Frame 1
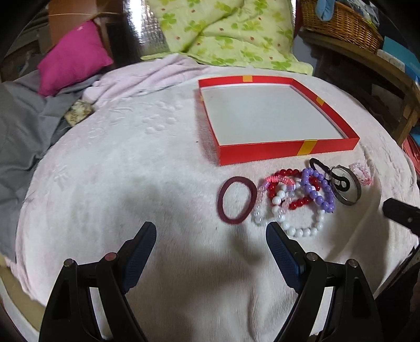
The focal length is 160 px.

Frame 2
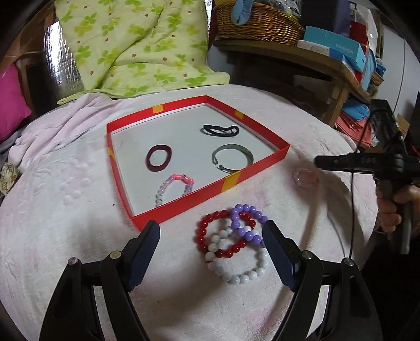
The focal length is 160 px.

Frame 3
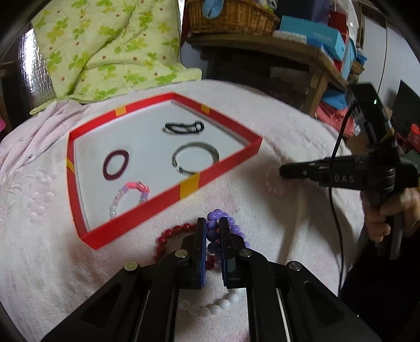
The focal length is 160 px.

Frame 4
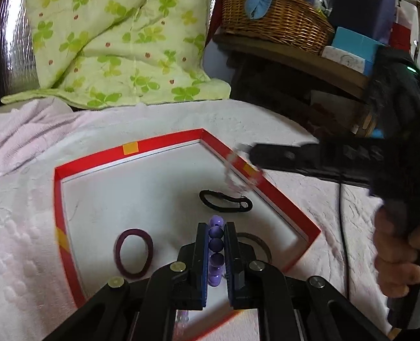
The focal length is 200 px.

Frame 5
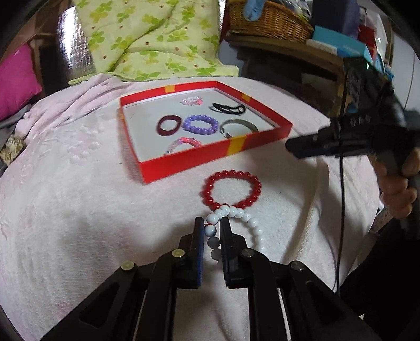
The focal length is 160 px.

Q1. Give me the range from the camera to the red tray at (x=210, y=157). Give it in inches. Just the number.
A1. 8.0

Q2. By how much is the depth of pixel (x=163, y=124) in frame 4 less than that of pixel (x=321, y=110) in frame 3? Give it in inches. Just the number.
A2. 16.9

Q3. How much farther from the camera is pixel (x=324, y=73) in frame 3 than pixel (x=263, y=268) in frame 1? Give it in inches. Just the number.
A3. 12.3

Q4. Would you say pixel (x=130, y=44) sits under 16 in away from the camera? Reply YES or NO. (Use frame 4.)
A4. NO.

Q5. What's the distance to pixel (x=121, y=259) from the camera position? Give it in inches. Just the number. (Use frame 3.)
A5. 4.9

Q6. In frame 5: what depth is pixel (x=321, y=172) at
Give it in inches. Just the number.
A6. 8.2

